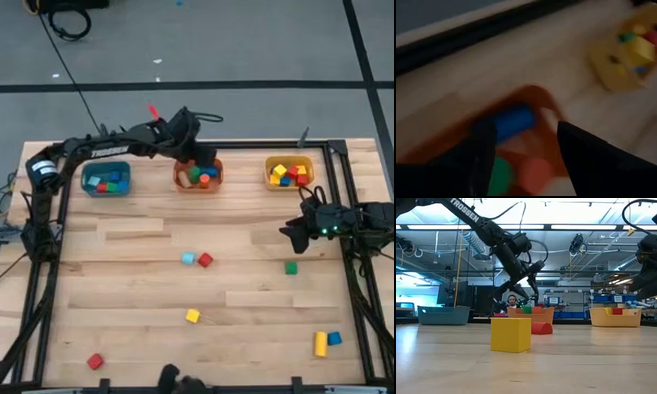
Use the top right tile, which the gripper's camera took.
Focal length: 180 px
Along the camera's viewing axis, the blue bar at pixel (513, 121) is 0.180 m out.
Relative to the gripper, the blue bar at pixel (513, 121) is on the left.
